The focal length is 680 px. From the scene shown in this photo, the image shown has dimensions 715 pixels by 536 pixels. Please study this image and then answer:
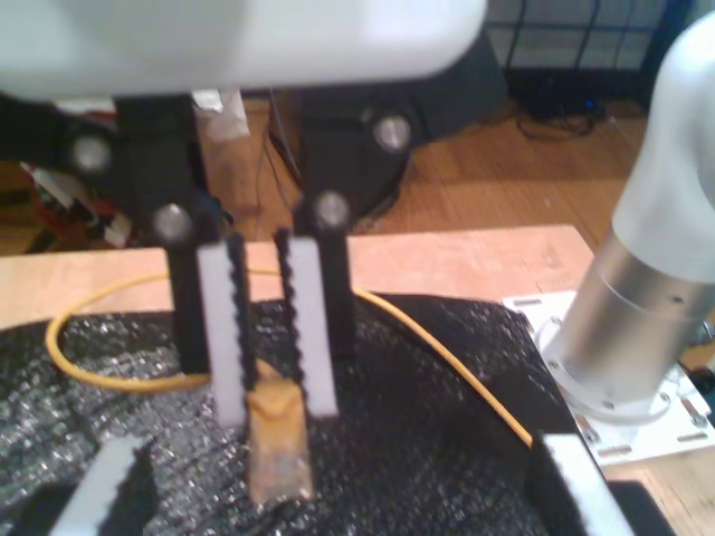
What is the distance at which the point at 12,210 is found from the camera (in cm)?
187.7

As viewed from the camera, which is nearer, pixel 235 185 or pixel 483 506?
pixel 483 506

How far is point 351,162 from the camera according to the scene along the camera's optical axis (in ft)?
0.51

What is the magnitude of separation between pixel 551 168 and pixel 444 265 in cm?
179.7

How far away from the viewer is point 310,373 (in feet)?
0.57

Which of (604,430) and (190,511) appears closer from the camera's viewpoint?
(190,511)

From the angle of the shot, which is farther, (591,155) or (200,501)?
(591,155)

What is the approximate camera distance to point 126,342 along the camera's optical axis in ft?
1.60

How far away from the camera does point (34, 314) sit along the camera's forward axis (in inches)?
22.58

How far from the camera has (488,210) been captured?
2.14 m

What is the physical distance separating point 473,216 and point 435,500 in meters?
1.75

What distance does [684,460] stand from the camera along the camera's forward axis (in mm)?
546

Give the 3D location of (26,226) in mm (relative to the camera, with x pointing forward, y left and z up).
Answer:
(1841, 891, 126)

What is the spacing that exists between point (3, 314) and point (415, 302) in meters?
0.34

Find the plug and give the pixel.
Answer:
[277, 447]

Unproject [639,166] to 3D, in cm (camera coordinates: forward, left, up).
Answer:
(46.5, -19.0, 7.2)

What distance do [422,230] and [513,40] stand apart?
1050 mm

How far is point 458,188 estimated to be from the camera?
7.234 ft
